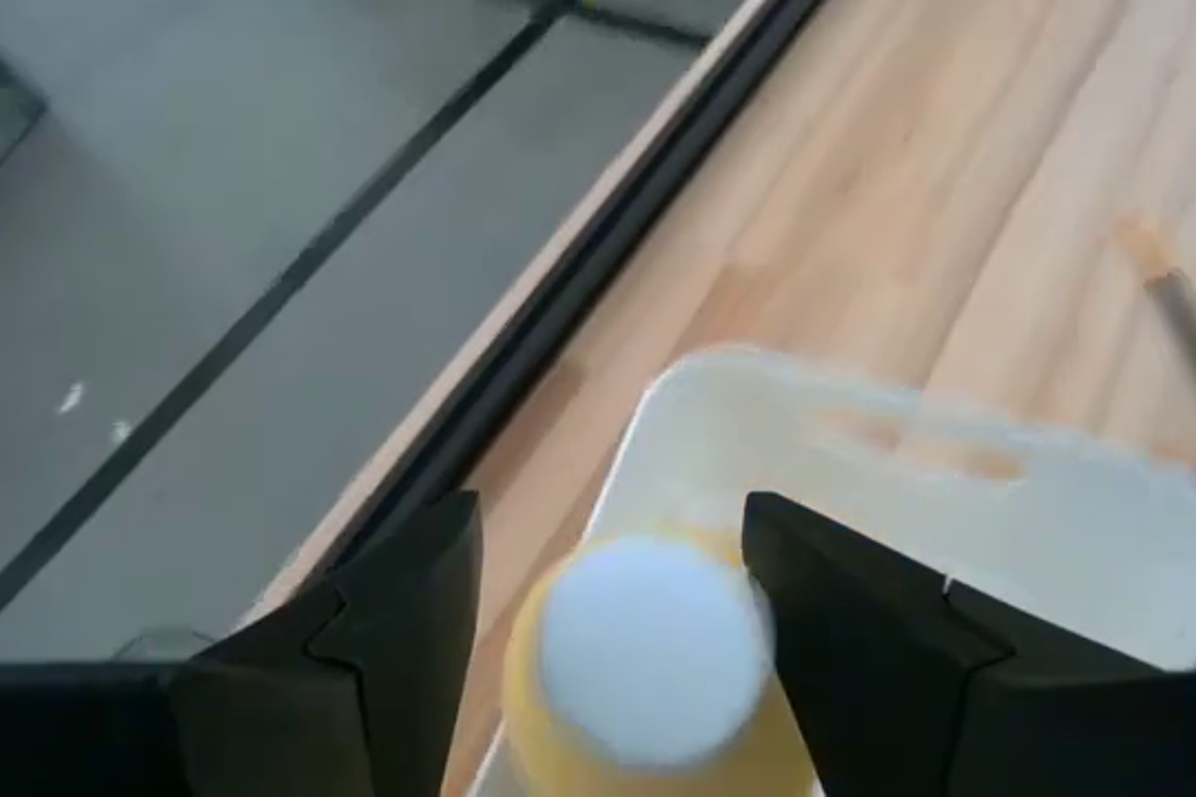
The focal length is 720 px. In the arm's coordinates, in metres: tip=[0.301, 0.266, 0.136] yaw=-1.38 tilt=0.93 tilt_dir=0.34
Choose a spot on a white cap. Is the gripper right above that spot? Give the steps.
White cap: pixel (647, 643)
Going straight down, the gripper lands at: (677, 702)
Offset right in the image ≈ 0.004 m
Offset up in the image ≈ -0.021 m (measured parallel to the ground, though from here the point appears above the landing spot)
Image right, in the arm's axes = (cos(yaw), sin(yaw)) = (cos(-1.38), sin(-1.38)) = (0.190, -0.982)
Image up, in the arm's axes = (-sin(yaw), cos(yaw)) = (0.982, 0.190)
Move = offset right * image right + offset up * image up = 0.004 * (0.190, -0.982) + (-0.021) * (0.982, 0.190) = (-0.020, -0.008) m
Target = tip + move = (0.301, 0.266) + (-0.020, -0.008) = (0.281, 0.258) m
Distance to move = sqrt((-0.020)^2 + (-0.008)^2) = 0.022 m
Lined up (within 0.02 m)? 0.022 >= 0.02, so no
